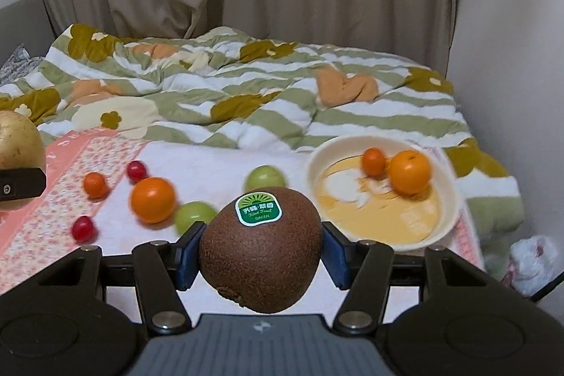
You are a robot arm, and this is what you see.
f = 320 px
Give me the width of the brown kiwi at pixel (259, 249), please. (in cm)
4.4 cm.
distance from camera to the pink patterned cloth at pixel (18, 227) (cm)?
34.2 cm.
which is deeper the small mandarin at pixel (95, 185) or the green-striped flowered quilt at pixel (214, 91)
The green-striped flowered quilt.
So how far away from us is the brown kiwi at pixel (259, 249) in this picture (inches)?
4.2 in.
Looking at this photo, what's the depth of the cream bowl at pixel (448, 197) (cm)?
34.6 cm.
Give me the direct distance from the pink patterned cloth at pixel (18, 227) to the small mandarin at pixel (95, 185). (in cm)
14.2 cm.
